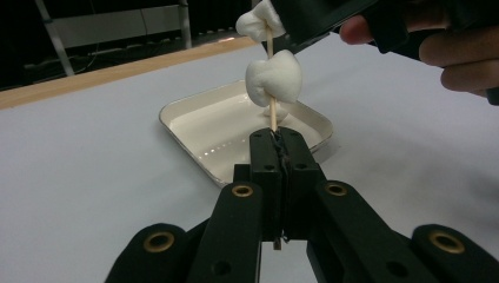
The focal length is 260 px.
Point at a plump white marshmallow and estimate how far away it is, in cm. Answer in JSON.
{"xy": [274, 73], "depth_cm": 16.3}
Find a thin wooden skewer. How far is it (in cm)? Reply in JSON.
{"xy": [268, 31], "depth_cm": 16.2}
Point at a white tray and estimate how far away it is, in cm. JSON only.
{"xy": [212, 120], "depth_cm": 30.2}
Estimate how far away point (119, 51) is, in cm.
193.9
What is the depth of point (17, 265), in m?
0.17
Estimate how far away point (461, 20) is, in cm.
13.9
